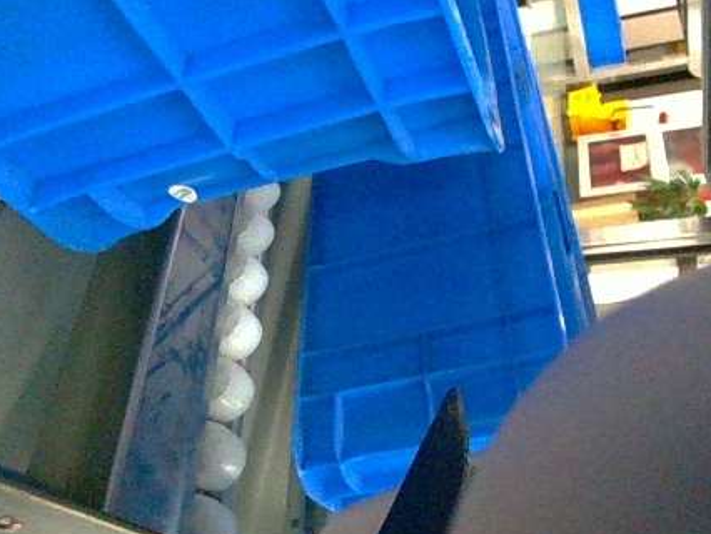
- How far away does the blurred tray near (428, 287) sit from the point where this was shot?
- 38.8 cm
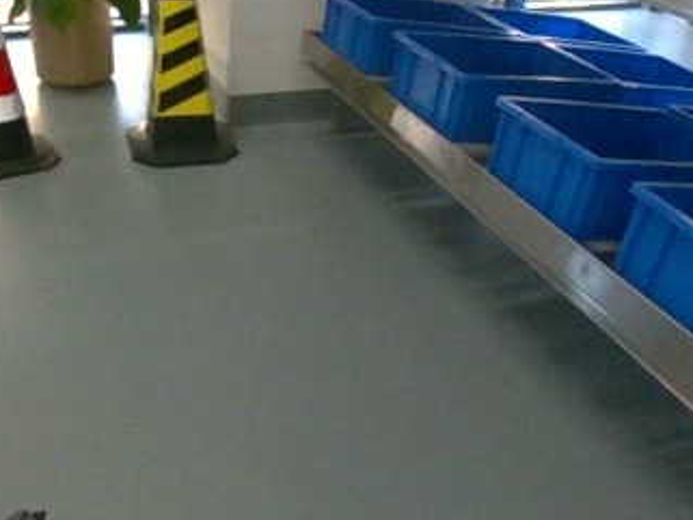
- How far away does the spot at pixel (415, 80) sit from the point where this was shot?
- 219.1 cm
